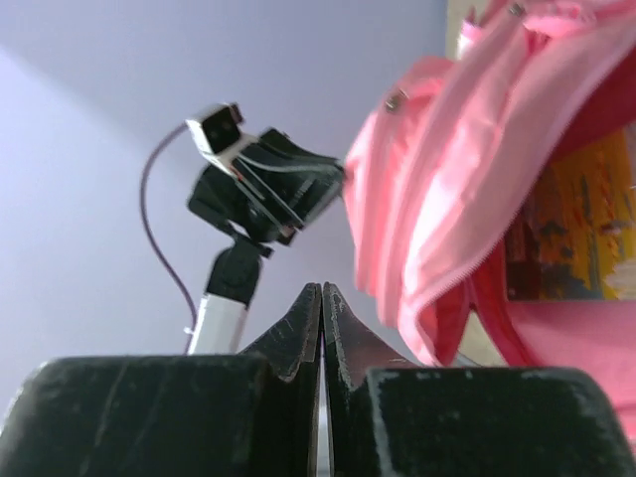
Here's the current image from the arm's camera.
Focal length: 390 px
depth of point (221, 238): 70.4 cm
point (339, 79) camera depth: 78.0 cm
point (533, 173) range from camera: 22.1 cm
